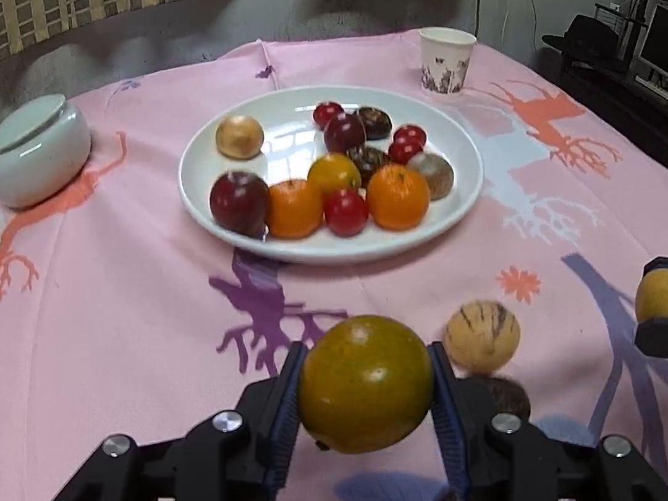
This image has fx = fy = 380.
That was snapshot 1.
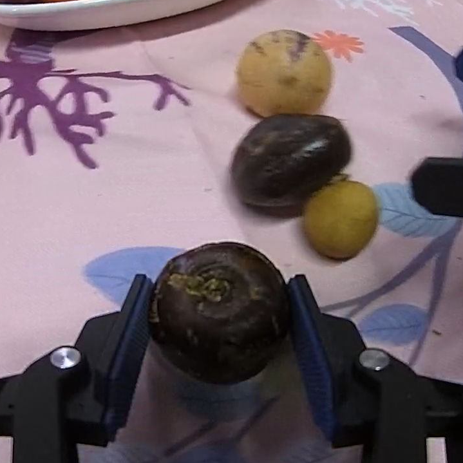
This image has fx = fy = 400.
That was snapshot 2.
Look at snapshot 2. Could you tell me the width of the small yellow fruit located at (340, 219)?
The breadth of the small yellow fruit located at (340, 219) is about 0.029 meters.
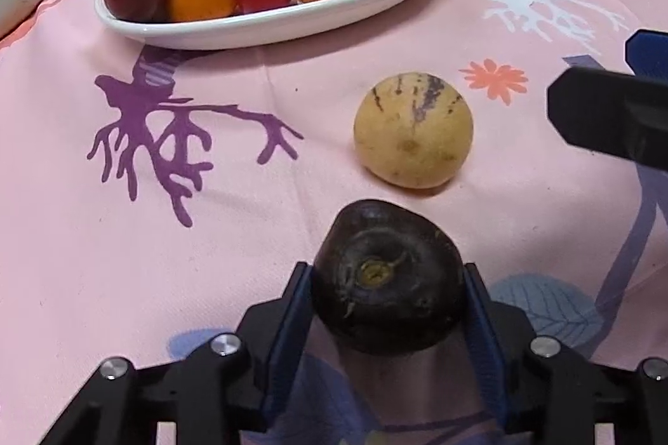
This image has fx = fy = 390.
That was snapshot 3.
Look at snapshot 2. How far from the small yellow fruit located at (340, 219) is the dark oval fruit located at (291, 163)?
Measured point to point, the dark oval fruit located at (291, 163) and the small yellow fruit located at (340, 219) are 0.024 meters apart.
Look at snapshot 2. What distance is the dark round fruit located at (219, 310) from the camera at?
The estimated depth of the dark round fruit located at (219, 310) from the camera is 0.102 meters.
